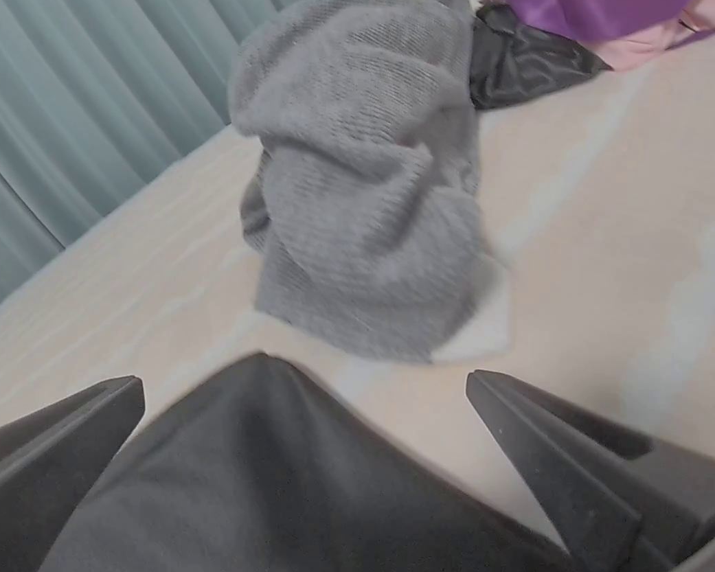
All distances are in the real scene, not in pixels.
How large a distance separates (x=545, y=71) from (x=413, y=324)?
206 mm

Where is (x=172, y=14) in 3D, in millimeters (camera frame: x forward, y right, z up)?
(860, -609, 899)

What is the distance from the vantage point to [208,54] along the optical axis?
0.981 metres

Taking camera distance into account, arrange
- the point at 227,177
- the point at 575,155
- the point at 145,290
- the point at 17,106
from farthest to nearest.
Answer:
the point at 17,106 → the point at 227,177 → the point at 145,290 → the point at 575,155

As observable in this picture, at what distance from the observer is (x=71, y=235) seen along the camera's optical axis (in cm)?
103.9

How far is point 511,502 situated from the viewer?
0.086 m

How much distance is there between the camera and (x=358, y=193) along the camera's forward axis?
0.356 ft

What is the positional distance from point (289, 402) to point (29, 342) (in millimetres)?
475

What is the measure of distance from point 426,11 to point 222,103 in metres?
1.142

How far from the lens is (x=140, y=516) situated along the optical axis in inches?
4.23

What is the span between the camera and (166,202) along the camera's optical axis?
1.729ft

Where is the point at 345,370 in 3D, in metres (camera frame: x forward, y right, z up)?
(0.140, -0.004, -0.033)

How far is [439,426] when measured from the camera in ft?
0.361

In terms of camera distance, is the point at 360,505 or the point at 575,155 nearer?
the point at 360,505

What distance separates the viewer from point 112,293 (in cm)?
32.8

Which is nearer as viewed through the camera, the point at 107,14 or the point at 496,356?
the point at 496,356

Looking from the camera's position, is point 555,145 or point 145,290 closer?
point 555,145

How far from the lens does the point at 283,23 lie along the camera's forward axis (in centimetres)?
17.1

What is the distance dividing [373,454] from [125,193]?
1321mm

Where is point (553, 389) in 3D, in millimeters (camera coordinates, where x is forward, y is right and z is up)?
(102, 58, -32)

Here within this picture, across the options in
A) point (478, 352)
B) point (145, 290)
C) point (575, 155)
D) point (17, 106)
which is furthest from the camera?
point (17, 106)

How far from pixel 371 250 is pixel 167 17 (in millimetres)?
1318

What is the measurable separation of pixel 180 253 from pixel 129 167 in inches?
40.19
